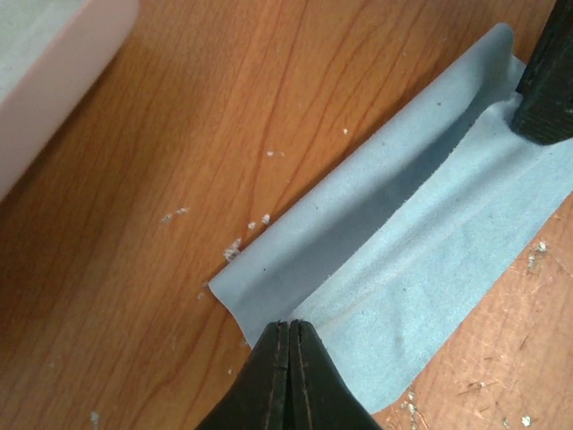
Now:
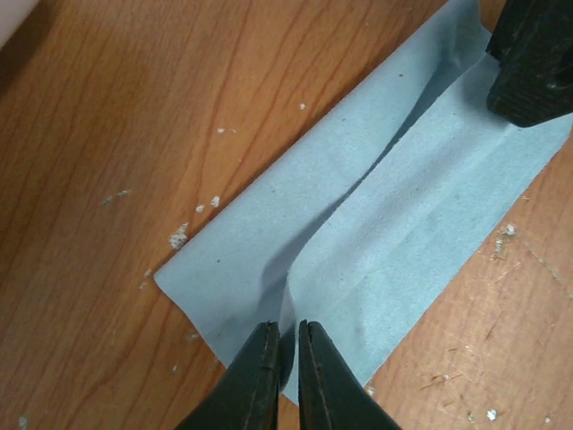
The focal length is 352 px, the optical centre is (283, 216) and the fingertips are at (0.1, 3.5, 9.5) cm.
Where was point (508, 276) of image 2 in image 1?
[541, 290]
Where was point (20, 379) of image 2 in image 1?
[91, 379]
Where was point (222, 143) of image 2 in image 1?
[271, 165]
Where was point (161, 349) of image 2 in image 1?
[217, 354]
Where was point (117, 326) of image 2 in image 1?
[177, 332]
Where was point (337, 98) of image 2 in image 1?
[377, 123]
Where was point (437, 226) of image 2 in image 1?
[471, 243]
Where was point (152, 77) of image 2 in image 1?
[207, 105]
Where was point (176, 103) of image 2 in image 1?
[229, 128]
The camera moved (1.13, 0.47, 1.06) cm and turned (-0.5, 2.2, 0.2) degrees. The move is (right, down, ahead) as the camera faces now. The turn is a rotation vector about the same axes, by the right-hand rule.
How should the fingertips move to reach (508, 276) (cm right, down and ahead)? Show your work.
Match in image 1: (541, 290)
Lens distortion: small
Without the rotation = (541, 290) rotated by (0.5, -2.2, -0.2) degrees = (521, 284)
Shift in x = 521 - 508 = 13 px
Pixels from centre = 521 - 283 = 238 px
Depth = (focal length * move right - pixels from centre * move ahead) / shift = (352 * 1.13 - 238 * 1.06) / 13 = (397.76 - 252.28) / 13 = 145.48 / 13 = 11.2 cm
Right of the camera = (x - centre x) * depth / focal length = (508 - 283) * 11.2 / 352 = 7.2 cm
Down from the camera = (y - centre y) * depth / focal length = (276 - 216) * 11.2 / 352 = 1.9 cm
From the fingertips = (right, down, depth) - fingertips = (7.2, 1.9, 11.2) - (0.1, 3.5, 9.5) = (7.1, -1.6, 1.7) cm
Would closing now pinch that exact spot? no
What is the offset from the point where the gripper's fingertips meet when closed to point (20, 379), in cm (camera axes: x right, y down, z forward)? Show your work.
Match in image 1: (91, 379)
Lens distortion: small
Without the rotation = (91, 379) rotated by (0.5, -2.2, -0.2) degrees = (74, 380)
Shift in x = 74 - 20 = 54 px
Pixels from centre = 74 - 283 = -209 px
Depth = (focal length * move right - pixels from centre * move ahead) / shift = (352 * 1.13 - (-209) * 1.06) / 54 = (397.76 - (-221.54)) / 54 = 619.3 / 54 = 11.5 cm
Right of the camera = (x - centre x) * depth / focal length = (20 - 283) * 11.5 / 352 = -8.6 cm
Down from the camera = (y - centre y) * depth / focal length = (379 - 216) * 11.5 / 352 = 5.3 cm
From the fingertips = (right, down, depth) - fingertips = (-8.6, 5.3, 11.5) - (0.1, 3.5, 9.5) = (-8.7, 1.8, 2.0) cm
Would closing now pinch that exact spot? no
